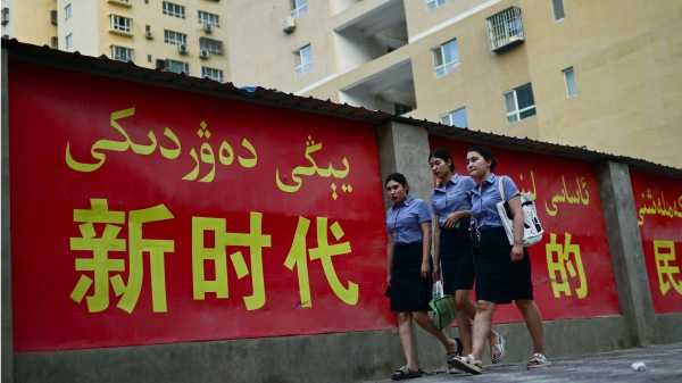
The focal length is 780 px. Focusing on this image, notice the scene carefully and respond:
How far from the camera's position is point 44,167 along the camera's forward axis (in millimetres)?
5531

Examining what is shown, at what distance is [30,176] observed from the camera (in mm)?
5426

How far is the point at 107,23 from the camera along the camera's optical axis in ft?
125

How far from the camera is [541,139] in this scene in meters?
23.0

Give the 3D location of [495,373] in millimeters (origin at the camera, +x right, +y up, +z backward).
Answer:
(1198, -1414, -6055)

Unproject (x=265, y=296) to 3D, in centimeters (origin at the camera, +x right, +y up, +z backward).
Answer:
(-64, -89, -662)

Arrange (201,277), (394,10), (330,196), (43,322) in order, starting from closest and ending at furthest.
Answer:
(43,322) → (201,277) → (330,196) → (394,10)

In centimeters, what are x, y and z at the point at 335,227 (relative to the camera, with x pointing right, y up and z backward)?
(-5, -35, -745)

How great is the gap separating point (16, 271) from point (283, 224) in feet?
7.98

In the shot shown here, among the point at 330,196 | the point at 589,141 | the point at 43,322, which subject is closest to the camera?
the point at 43,322

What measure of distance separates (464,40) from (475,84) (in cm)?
161

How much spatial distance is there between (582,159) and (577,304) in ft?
7.13

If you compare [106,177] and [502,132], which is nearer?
[106,177]

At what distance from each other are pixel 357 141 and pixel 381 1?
2174 centimetres

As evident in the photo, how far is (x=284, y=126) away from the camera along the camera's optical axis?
728 cm

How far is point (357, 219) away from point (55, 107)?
3.14 metres

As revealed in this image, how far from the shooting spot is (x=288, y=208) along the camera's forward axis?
707 centimetres

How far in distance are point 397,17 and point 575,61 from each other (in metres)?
9.17

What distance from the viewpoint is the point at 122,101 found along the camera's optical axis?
6.12 meters

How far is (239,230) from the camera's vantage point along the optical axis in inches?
260

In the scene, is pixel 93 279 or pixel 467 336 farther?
pixel 467 336

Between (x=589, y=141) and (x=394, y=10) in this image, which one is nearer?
(x=589, y=141)

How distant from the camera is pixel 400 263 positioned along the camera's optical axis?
22.3ft
